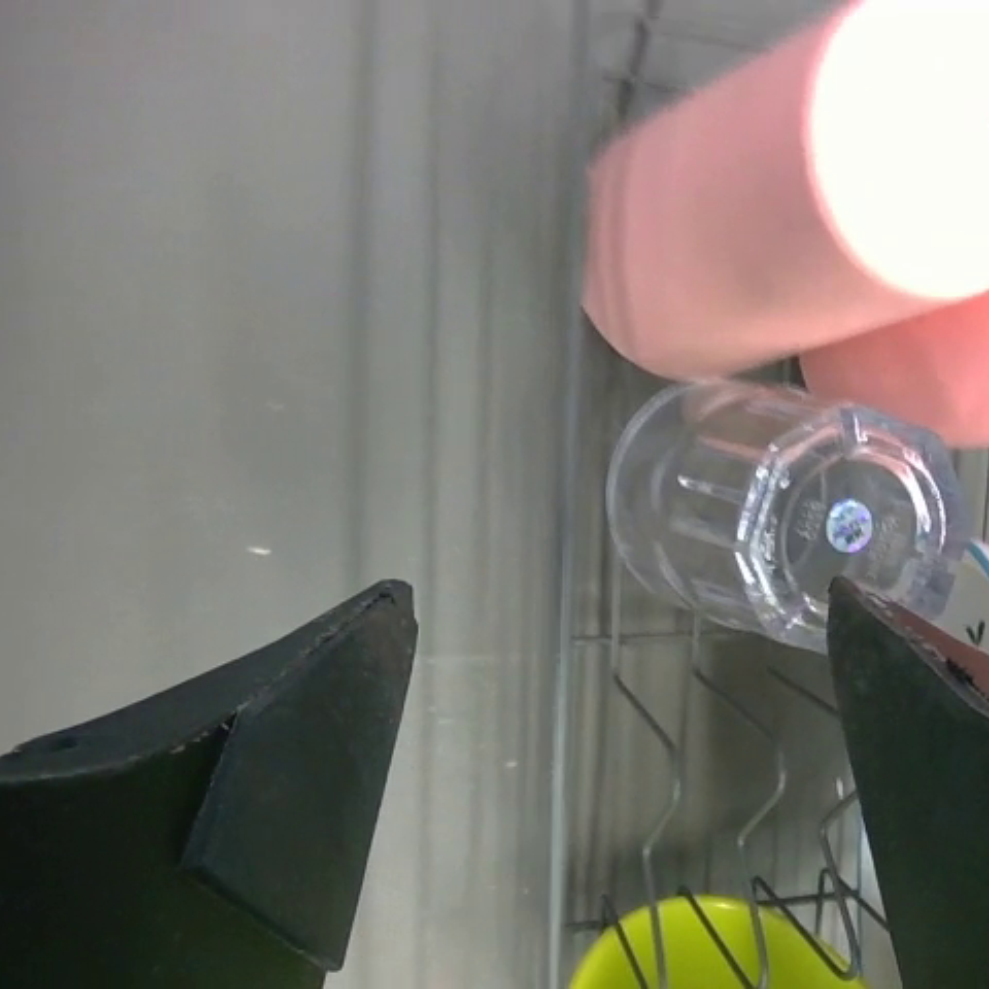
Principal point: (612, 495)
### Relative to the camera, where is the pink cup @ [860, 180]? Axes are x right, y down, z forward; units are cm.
(4.7, -5.9, 15.0)

